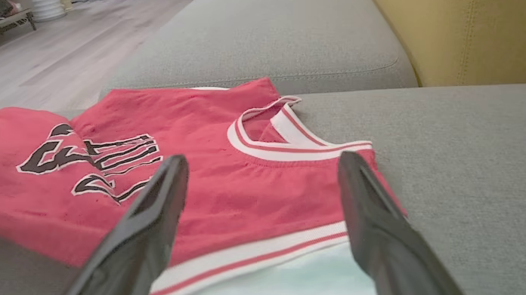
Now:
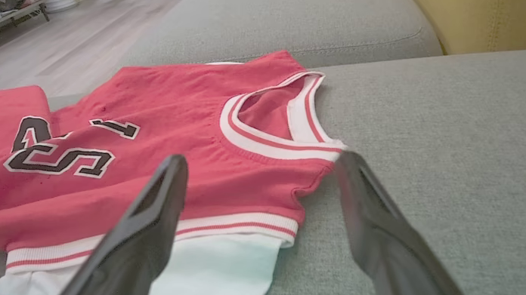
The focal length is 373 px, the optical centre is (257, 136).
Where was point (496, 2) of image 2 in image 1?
[464, 39]
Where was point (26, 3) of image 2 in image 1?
[13, 11]
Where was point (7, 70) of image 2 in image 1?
out of view
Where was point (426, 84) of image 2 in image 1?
[396, 116]
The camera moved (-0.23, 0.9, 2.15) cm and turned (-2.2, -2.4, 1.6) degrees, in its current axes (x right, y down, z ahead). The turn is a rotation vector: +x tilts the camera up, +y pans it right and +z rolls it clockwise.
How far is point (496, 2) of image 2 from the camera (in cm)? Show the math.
In image 1: (464, 39)
Lens distortion: small
Without the rotation = (464, 39) rotated by (2.2, 2.4, -1.6) degrees = (484, 15)
Parallax in y = 15 - 2 = 13 px
Pixels from centre = 15 - 136 = -121 px
Depth = (focal length · move down - pixels from centre · move ahead) / parallax = (373 · 0.9 - (-121) · 2.15) / 13 = (335.7 - (-260.15)) / 13 = 595.85 / 13 = 45.8 cm
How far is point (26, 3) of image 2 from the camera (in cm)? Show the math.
In image 1: (13, 11)
Lens distortion: small
Without the rotation = (13, 11) rotated by (2.2, 2.4, -1.6) degrees = (28, 5)
Parallax in x = 28 - 26 = 2 px, too small to triangulate
Estimated depth ≈ 273.9 cm
